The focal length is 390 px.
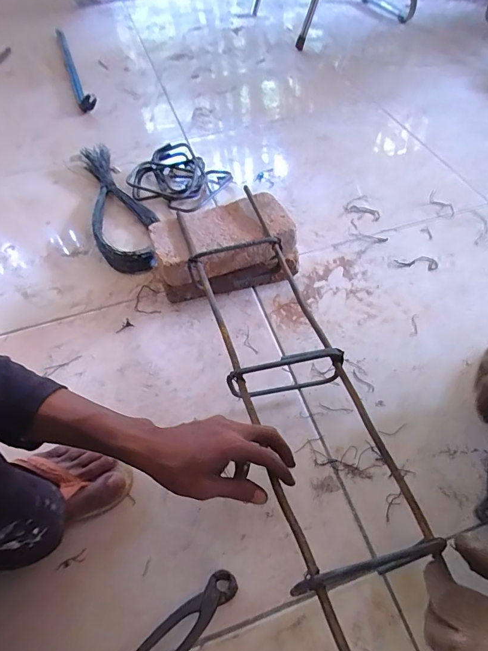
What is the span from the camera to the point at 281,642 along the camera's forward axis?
33.8cm

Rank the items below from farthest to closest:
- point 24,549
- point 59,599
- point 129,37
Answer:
point 129,37, point 59,599, point 24,549

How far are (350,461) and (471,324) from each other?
29.5 centimetres

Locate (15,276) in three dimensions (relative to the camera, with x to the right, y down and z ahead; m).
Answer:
(-0.390, -0.076, 0.739)

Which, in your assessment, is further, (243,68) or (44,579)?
(243,68)

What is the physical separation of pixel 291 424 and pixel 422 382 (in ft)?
0.629

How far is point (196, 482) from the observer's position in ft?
1.092

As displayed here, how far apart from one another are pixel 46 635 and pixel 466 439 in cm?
50.6

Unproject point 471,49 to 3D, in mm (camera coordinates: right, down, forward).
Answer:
(650, -763, 1130)

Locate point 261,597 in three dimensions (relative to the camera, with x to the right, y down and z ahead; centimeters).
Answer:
(1.9, 28.3, 36.5)

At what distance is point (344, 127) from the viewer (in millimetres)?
947

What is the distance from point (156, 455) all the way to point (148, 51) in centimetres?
126.9

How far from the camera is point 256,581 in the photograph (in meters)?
0.376

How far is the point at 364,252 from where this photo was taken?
691mm

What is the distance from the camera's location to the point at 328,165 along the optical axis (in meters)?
0.876

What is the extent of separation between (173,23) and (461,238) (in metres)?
1.167

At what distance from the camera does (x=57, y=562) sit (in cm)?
41.5

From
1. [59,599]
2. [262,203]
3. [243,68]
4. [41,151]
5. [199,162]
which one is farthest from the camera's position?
[243,68]

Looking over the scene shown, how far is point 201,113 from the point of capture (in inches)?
41.03

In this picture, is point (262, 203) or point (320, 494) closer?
point (320, 494)

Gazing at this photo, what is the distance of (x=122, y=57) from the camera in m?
1.225

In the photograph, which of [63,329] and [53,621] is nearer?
[53,621]

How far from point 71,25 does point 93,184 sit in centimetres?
79.9
